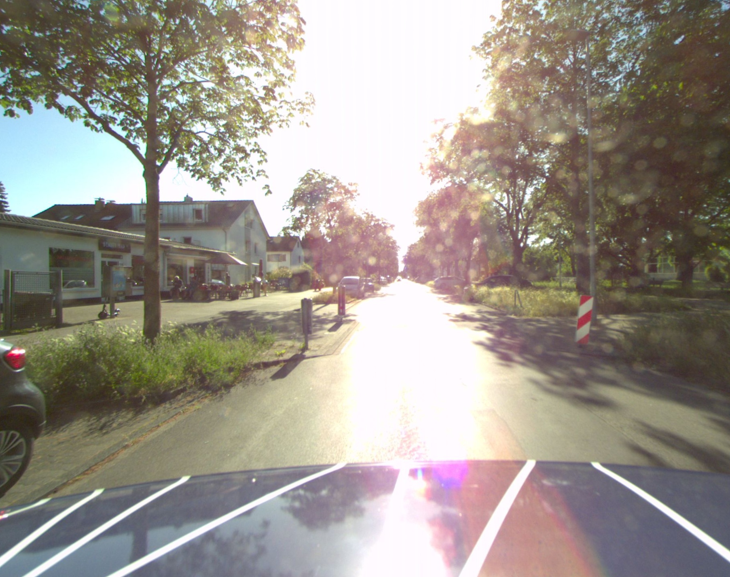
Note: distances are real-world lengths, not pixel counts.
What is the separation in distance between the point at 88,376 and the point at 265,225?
1679 inches

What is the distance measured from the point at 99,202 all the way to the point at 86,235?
99.2 ft

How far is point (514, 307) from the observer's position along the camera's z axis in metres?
14.9

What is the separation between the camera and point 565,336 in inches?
355

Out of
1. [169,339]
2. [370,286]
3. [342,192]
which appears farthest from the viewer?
[370,286]

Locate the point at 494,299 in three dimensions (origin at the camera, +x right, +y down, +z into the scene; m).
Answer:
(6.71, 0.56, 18.28)

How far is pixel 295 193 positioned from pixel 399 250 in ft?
169

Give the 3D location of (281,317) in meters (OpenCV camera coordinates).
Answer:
(-3.16, 1.11, 15.01)

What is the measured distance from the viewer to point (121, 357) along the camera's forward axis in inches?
220

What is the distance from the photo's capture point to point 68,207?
44.4m

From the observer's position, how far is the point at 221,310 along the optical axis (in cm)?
1786

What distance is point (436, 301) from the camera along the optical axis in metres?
22.5

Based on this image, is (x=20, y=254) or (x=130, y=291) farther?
(x=20, y=254)

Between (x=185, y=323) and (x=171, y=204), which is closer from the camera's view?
(x=185, y=323)

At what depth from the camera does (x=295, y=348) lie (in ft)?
28.2

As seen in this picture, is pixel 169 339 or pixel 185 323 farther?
pixel 185 323

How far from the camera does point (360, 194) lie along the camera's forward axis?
2215 centimetres

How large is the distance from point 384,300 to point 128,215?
31.9m

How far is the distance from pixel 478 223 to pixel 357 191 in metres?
10.2

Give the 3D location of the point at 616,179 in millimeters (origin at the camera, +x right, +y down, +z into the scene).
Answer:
(5139, -2213, 6878)

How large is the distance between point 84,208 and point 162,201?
7978 mm

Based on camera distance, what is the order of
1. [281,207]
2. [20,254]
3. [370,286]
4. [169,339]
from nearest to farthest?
[169,339]
[20,254]
[281,207]
[370,286]

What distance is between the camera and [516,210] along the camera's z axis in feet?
70.5
